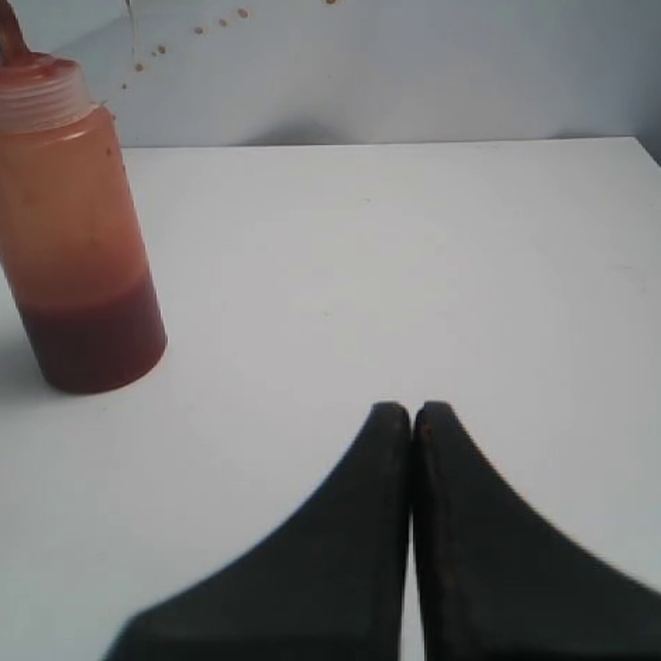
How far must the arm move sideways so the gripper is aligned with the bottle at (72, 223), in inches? Left by 6.5 inches.
